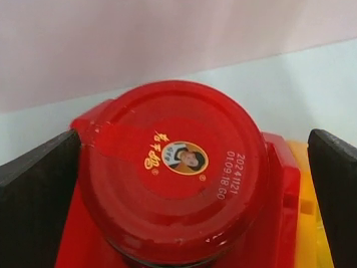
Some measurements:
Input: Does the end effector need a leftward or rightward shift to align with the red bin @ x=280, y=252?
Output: I'm going with right.
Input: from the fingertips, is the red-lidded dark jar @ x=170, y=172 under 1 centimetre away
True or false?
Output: False.
